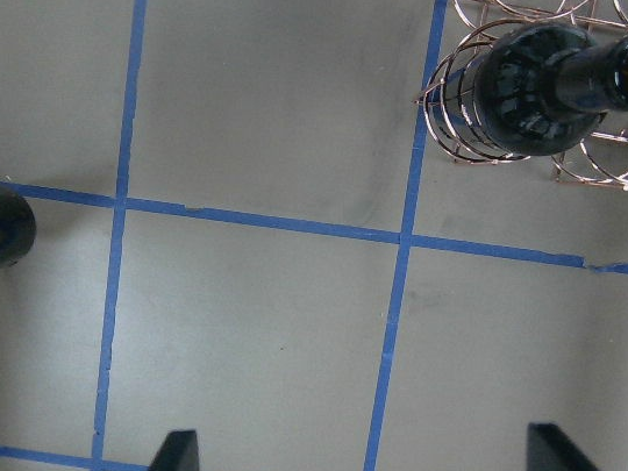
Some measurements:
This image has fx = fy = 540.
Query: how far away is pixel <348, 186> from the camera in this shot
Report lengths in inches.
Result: It's about 17.8 in away.
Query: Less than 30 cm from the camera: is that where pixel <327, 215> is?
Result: nope
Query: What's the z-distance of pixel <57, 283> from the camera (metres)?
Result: 0.469 m, roughly.
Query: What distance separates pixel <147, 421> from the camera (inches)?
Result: Approximately 19.0 in.
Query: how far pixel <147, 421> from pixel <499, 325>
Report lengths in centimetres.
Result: Estimated: 32.2 cm.
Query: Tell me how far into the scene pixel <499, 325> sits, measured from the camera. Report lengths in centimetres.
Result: Looks like 46.2 cm.
